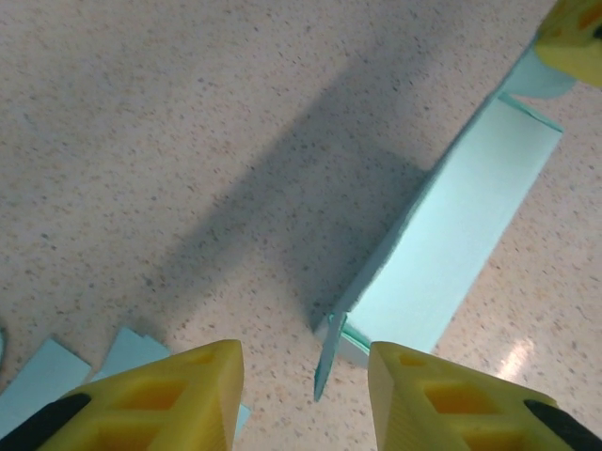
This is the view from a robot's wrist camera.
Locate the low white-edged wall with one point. I can't see the low white-edged wall here.
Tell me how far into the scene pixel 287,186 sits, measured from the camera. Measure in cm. 28.2 cm, roughly.
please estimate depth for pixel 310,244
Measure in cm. Somewhere near 26.9 cm.
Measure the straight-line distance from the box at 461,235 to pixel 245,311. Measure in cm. About 15.1 cm apart.
